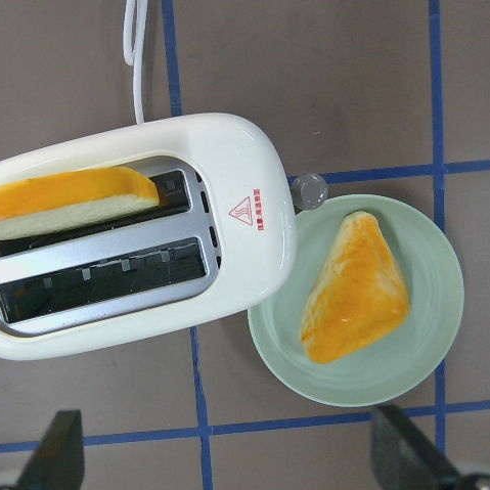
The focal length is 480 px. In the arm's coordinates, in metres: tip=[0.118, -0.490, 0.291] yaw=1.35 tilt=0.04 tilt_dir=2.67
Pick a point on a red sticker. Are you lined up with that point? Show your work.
Red sticker: pixel (241, 213)
Where the gripper would land: (206, 322)
Offset right in the image ≈ 0.023 m
Offset up in the image ≈ 0.067 m
Image right, in the arm's axes = (cos(yaw), sin(yaw)) = (cos(1.35), sin(1.35)) = (0.219, 0.976)
Image up, in the arm's axes = (-sin(yaw), cos(yaw)) = (-0.976, 0.219)
Move = offset right * image right + offset up * image up = 0.023 * (0.219, 0.976) + 0.067 * (-0.976, 0.219) = (-0.060, 0.037) m
Goal = tip + move = (0.118, -0.490) + (-0.060, 0.037) = (0.058, -0.453) m
Length of the move = sqrt((-0.060)^2 + 0.037^2) = 0.070 m
Lined up (within 0.02 m)? 0.070 >= 0.02, so no
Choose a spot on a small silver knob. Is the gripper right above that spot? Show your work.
Small silver knob: pixel (308, 189)
Where the gripper would land: (206, 322)
Offset right in the image ≈ 0.068 m
Offset up in the image ≈ 0.081 m
Image right, in the arm's axes = (cos(yaw), sin(yaw)) = (cos(1.35), sin(1.35)) = (0.219, 0.976)
Image up, in the arm's axes = (-sin(yaw), cos(yaw)) = (-0.976, 0.219)
Move = offset right * image right + offset up * image up = 0.068 * (0.219, 0.976) + 0.081 * (-0.976, 0.219) = (-0.064, 0.084) m
Goal = tip + move = (0.118, -0.490) + (-0.064, 0.084) = (0.054, -0.406) m
Length of the move = sqrt((-0.064)^2 + 0.084^2) = 0.106 m
Lined up (within 0.02 m)? 0.106 >= 0.02, so no
